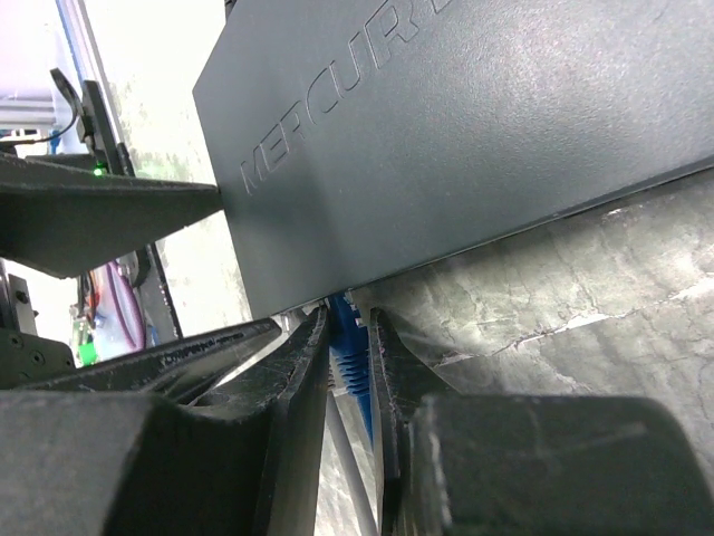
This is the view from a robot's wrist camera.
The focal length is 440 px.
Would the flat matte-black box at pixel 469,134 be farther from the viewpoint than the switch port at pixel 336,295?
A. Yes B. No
B.
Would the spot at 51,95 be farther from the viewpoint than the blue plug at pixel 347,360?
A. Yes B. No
A.
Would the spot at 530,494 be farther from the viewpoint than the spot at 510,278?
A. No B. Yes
A.
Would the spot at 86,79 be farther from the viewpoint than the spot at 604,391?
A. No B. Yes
B.
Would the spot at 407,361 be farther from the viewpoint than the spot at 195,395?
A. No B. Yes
A.
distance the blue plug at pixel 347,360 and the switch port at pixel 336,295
0.9 inches.
